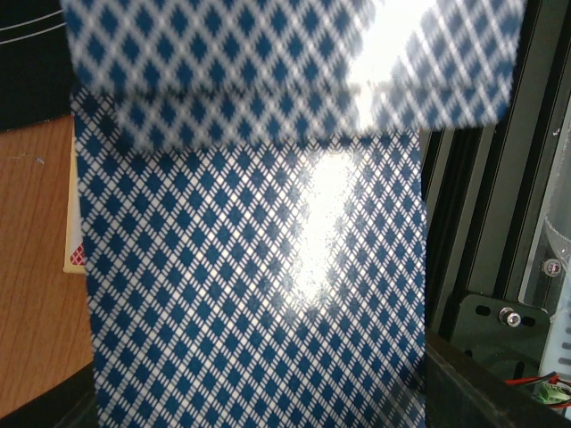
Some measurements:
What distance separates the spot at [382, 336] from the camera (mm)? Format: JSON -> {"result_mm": 67}
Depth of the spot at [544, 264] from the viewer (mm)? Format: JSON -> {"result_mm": 240}
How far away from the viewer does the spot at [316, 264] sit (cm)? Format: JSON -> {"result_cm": 6.2}
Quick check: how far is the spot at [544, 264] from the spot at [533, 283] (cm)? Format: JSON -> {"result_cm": 1.5}
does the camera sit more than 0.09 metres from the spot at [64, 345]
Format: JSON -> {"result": true}
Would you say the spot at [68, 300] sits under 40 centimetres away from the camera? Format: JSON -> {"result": true}
